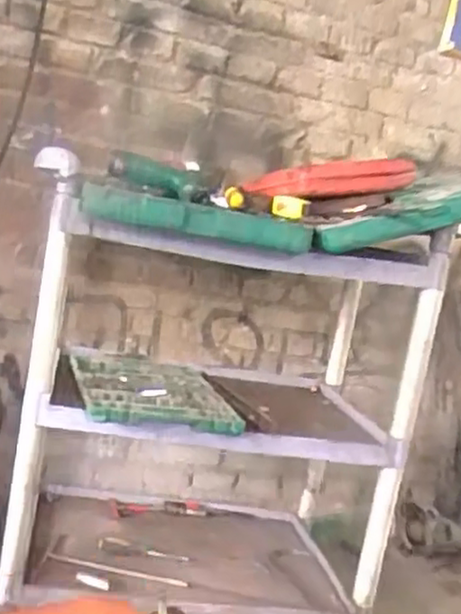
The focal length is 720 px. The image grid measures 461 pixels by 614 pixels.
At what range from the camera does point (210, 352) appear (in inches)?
70.14

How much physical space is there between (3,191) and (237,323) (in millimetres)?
630

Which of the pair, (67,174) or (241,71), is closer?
(67,174)

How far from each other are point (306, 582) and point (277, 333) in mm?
628

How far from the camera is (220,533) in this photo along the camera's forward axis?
1.527m

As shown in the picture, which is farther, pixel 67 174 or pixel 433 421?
pixel 433 421

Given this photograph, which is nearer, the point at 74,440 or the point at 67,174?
the point at 67,174

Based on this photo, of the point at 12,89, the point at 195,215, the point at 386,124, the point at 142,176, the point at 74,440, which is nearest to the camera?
the point at 195,215

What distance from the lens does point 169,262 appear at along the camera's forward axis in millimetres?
1645

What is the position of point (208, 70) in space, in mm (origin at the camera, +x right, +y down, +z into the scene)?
(-50, -532, 1610)

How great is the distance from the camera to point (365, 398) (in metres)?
1.943

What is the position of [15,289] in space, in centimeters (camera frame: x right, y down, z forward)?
(-47.1, -3.8, 153.3)

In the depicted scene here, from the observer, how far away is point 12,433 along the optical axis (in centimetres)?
156.9

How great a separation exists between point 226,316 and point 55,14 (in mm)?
768

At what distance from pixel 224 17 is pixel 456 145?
71.7cm

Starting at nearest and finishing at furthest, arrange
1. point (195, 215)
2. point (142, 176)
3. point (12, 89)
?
1. point (195, 215)
2. point (142, 176)
3. point (12, 89)

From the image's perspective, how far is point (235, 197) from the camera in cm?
115.4

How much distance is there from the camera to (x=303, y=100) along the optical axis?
67.79 inches

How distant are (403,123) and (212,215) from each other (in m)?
0.875

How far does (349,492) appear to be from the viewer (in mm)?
1861

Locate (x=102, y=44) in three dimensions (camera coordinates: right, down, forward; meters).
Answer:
(-0.273, -0.558, 1.501)

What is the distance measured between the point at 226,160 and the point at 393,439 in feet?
2.259

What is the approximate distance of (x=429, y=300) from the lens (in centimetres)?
126.3
